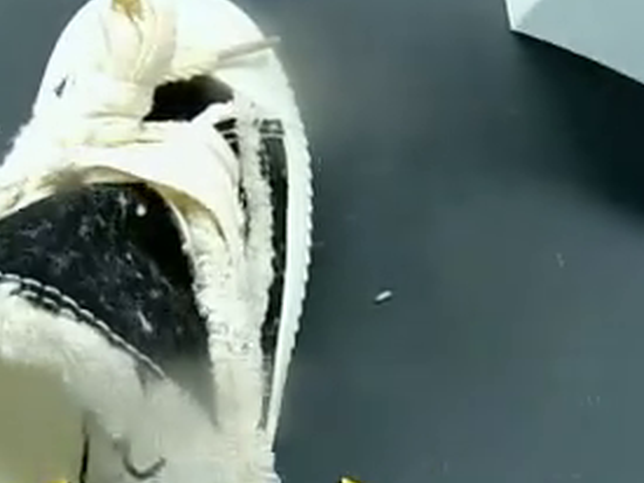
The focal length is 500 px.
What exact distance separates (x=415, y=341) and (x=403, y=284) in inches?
0.89

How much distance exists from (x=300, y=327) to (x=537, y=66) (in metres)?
0.172

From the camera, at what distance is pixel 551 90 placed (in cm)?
22.0

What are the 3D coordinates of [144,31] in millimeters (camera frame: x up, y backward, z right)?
(50, -103, -38)

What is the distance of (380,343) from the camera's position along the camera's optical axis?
0.190 m

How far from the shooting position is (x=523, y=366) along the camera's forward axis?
201 millimetres

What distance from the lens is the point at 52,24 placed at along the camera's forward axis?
0.602 ft

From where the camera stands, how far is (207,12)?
0.141m

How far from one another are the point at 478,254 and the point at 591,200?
0.073 m

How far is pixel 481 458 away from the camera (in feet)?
0.634

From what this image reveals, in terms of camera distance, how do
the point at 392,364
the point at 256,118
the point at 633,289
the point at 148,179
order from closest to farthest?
the point at 148,179
the point at 256,118
the point at 392,364
the point at 633,289

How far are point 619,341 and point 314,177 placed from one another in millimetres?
169

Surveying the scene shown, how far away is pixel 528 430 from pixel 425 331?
2.78 inches

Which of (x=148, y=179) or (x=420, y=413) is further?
(x=420, y=413)

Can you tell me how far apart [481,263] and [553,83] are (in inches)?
4.09

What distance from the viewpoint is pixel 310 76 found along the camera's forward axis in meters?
0.198

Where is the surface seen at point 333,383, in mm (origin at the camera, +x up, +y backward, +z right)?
(-54, -185, 5)

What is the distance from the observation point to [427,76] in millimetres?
208

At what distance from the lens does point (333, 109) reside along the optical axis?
0.650 ft

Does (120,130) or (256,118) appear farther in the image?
(256,118)

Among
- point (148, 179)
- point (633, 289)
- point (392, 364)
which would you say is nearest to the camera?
point (148, 179)

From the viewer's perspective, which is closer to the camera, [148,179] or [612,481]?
[148,179]

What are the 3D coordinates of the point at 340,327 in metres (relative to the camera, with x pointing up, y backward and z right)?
(-0.032, -0.188, 0.007)
